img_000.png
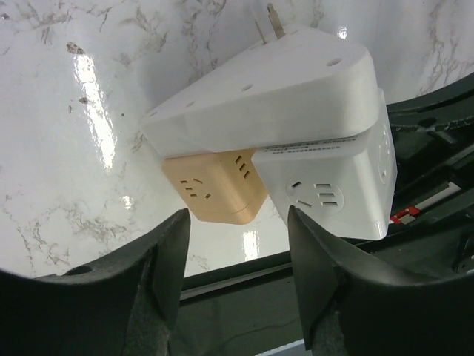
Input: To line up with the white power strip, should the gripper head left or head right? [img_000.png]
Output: Right
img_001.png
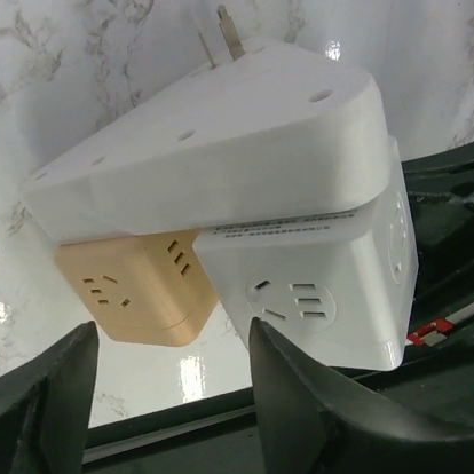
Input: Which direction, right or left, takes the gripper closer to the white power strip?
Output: Right
